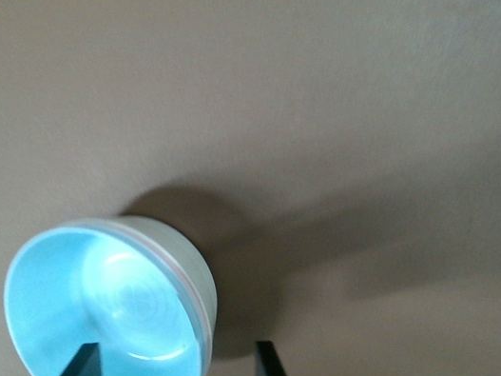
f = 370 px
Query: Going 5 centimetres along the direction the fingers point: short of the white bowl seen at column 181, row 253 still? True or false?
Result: false
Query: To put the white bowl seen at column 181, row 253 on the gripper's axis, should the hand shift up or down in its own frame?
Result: up
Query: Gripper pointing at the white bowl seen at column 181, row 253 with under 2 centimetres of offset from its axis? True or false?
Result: false
